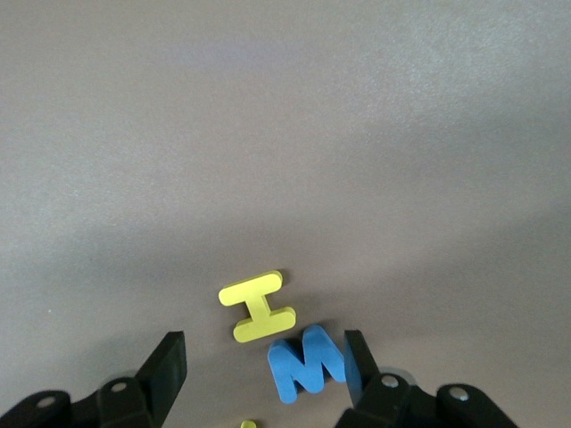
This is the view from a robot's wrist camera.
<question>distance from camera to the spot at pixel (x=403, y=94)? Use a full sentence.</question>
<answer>From the lens, the spot at pixel (x=403, y=94) is about 15.9 cm away.</answer>
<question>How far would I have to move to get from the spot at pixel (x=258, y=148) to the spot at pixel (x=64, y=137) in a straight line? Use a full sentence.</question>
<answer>Going straight from the spot at pixel (x=258, y=148) to the spot at pixel (x=64, y=137) covers 9.6 cm.</answer>
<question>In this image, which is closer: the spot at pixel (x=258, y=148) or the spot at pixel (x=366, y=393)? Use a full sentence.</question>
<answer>Between the spot at pixel (x=258, y=148) and the spot at pixel (x=366, y=393), the one more in the foreground is the spot at pixel (x=366, y=393).</answer>
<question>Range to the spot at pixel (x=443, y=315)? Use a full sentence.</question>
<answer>The distance from the camera to the spot at pixel (x=443, y=315) is 17.3 cm.</answer>
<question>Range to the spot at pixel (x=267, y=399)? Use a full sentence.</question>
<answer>In camera coordinates, the spot at pixel (x=267, y=399) has a depth of 18.4 cm.</answer>
